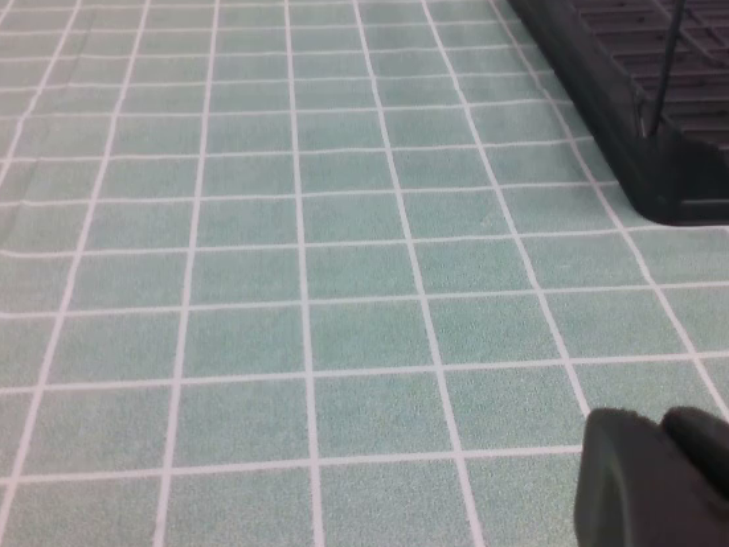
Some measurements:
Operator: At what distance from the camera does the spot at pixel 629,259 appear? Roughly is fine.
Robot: 36 centimetres
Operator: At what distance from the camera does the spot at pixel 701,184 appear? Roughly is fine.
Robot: 37 centimetres
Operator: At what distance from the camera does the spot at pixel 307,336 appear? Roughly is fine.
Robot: 32 centimetres
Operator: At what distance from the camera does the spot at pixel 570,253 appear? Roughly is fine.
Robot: 36 centimetres
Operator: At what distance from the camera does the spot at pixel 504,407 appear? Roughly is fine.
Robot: 29 centimetres
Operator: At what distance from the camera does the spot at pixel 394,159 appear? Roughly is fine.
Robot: 43 centimetres
